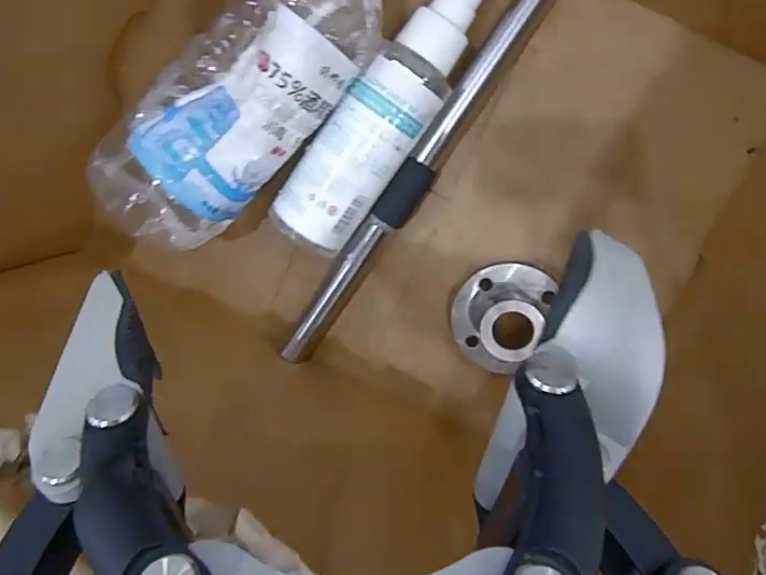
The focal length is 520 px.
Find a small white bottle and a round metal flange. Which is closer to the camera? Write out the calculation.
Small white bottle: pixel (391, 104), depth ≈ 22.7 cm
Round metal flange: pixel (501, 302), depth ≈ 26.0 cm
Depths: 22.7 < 26.0
Closer to the camera: small white bottle
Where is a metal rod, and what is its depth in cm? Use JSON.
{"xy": [501, 48], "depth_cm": 23.6}
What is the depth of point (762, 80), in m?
0.23
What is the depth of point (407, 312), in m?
0.28
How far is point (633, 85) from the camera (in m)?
0.24
